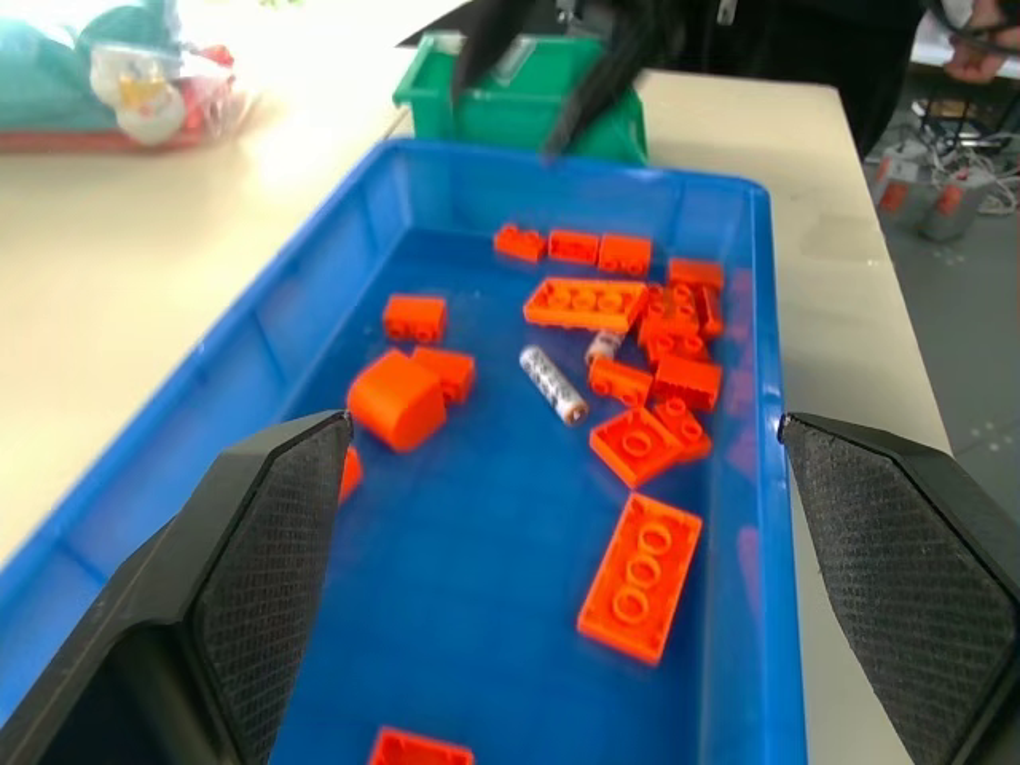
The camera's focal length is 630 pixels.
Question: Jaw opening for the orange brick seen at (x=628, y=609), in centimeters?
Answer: 2.9 centimeters

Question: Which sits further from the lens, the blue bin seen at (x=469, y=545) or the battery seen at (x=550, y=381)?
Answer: the battery

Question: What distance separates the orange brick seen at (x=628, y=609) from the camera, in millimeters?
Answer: 217 millimeters

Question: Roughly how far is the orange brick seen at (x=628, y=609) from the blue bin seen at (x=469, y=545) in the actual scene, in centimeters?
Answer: 6.7 centimeters

